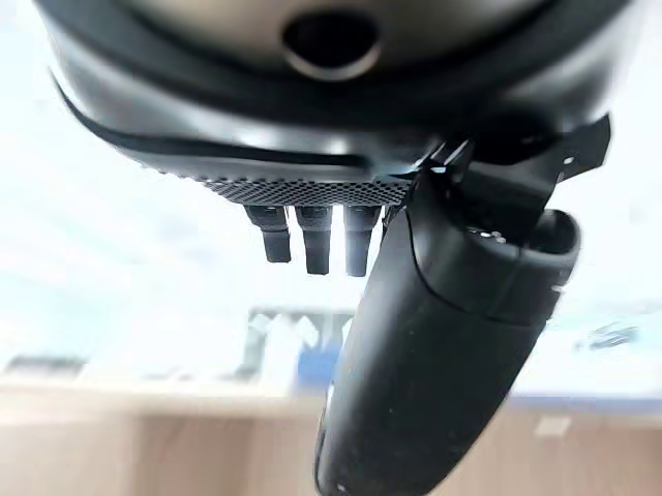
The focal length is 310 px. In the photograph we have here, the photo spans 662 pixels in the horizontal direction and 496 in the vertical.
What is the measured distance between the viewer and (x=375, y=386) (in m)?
0.072

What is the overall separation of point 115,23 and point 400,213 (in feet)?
0.174

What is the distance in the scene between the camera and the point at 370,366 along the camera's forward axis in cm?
7.2

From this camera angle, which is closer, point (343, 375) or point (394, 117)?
point (394, 117)

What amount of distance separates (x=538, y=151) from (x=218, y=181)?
64mm

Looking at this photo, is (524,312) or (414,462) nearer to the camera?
(524,312)

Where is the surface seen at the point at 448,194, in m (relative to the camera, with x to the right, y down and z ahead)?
(0.018, -0.011, 0.055)

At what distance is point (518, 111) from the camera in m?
0.048

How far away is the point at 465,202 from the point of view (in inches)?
2.17

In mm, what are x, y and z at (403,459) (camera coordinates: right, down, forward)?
(14, 48, 76)

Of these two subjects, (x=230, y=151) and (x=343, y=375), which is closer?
(x=230, y=151)

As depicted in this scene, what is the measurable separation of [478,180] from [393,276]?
0.080 feet

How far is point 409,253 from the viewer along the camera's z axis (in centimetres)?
6.1

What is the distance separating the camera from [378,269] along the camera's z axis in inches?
2.81

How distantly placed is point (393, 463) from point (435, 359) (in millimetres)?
34

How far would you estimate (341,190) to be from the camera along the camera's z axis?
0.078m

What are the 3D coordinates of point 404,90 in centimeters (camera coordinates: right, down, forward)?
(0.9, -2.5, 4.6)

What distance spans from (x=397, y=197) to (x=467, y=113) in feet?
0.115

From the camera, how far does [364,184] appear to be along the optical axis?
0.231 feet

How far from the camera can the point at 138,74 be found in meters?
0.044
